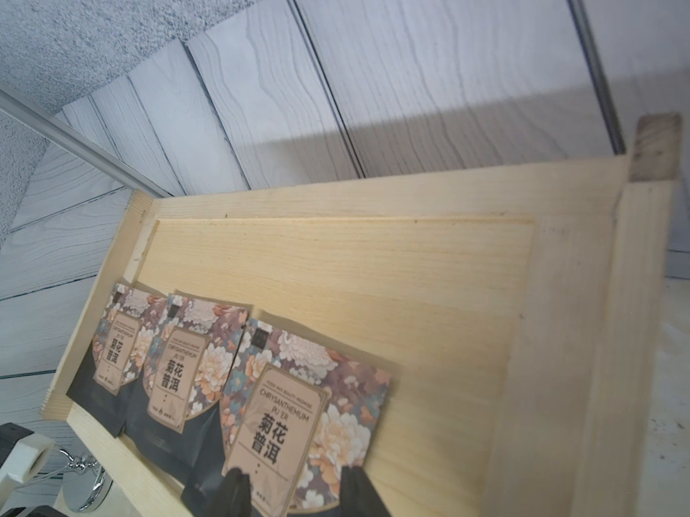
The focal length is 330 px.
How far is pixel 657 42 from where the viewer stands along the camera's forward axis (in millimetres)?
181

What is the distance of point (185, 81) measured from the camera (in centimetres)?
31.3

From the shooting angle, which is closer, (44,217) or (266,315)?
(266,315)

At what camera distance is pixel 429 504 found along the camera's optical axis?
0.325 feet

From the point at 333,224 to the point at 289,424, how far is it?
0.087 meters

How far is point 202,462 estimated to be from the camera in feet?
0.457

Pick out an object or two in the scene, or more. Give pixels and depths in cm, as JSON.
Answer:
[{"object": "end black bag", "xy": [291, 407], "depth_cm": 13.1}]

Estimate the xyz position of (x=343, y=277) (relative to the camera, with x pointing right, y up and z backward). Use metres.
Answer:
(-0.002, -0.009, -0.146)

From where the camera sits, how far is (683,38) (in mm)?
178

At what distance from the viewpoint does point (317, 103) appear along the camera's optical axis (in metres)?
0.280

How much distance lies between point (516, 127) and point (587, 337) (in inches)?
7.13

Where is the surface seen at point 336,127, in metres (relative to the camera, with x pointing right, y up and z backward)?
(-0.010, 0.105, -0.296)

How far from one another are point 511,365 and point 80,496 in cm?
70.5

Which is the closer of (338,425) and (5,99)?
(338,425)

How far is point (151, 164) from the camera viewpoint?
20.94 inches

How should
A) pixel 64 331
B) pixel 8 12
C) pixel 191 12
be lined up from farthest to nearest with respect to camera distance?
1. pixel 64 331
2. pixel 8 12
3. pixel 191 12

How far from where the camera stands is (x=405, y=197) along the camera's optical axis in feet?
0.476

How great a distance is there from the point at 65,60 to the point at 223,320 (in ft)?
1.294
